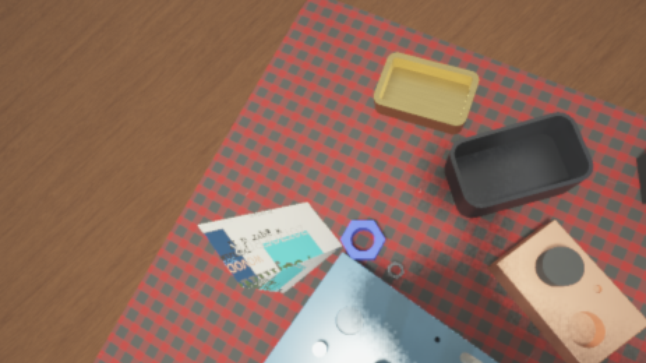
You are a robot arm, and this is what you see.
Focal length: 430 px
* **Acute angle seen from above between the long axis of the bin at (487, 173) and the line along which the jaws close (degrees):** 14°
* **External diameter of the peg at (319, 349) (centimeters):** 1.1 centimeters
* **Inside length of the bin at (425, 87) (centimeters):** 7.3 centimeters
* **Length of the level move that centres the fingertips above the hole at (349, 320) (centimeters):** 2.4 centimeters
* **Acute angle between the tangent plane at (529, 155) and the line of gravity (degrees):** 90°
